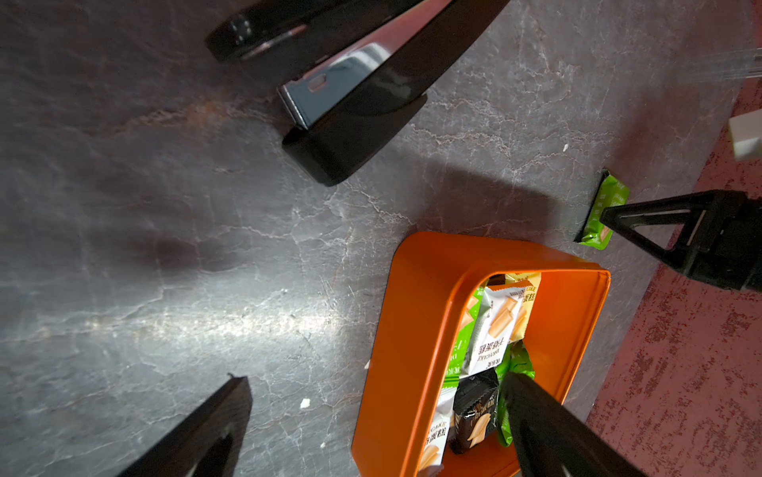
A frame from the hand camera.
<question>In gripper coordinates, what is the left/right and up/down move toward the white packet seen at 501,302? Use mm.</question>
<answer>Move the gripper 88mm right and 38mm down.</answer>
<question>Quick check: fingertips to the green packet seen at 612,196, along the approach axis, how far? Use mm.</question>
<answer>Approx. 211mm.</answer>
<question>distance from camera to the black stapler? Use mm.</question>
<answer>109mm, roughly.</answer>
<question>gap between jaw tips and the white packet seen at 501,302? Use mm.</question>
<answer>131mm.</answer>
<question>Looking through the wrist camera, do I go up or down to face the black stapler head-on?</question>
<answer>In the picture, up.</answer>
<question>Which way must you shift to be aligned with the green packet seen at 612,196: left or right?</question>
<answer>It's right for the green packet seen at 612,196.</answer>
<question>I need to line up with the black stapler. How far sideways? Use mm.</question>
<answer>I'd say 8mm left.</answer>
